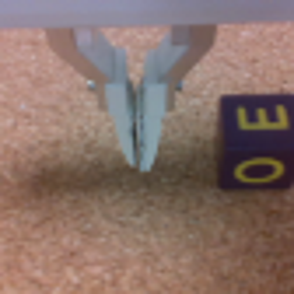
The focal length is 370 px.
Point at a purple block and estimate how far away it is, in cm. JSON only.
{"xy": [264, 141], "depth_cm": 16.0}
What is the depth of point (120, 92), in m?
0.145
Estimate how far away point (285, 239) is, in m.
0.167
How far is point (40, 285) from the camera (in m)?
0.164
